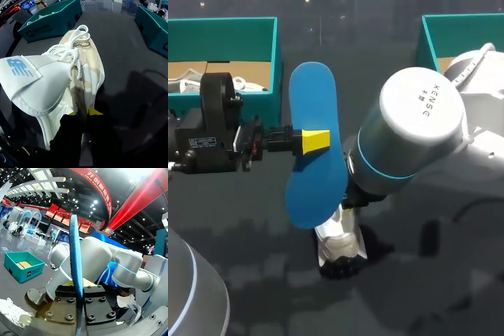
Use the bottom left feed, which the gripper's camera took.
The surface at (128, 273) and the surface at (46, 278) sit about 0.77 m from each other.
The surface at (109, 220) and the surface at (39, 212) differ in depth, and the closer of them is the surface at (39, 212).
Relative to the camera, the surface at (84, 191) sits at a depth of 3.76 m.
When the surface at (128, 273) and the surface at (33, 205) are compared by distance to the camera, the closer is the surface at (128, 273).
